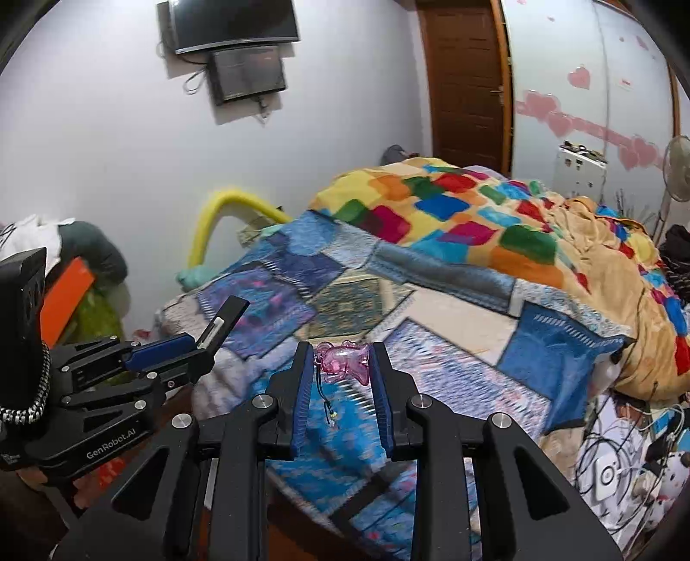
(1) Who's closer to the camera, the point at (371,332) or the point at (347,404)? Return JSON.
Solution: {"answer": "point at (347,404)"}
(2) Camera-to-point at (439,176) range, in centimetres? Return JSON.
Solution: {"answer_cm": 94.2}
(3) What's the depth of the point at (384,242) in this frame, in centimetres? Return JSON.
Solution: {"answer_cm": 74.1}
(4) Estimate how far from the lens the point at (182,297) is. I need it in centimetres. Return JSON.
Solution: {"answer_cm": 62.4}
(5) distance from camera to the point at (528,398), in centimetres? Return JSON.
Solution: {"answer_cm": 31.1}
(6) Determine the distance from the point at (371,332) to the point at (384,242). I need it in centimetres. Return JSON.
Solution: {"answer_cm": 34.4}
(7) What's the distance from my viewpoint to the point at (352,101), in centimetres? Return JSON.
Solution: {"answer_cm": 159.1}
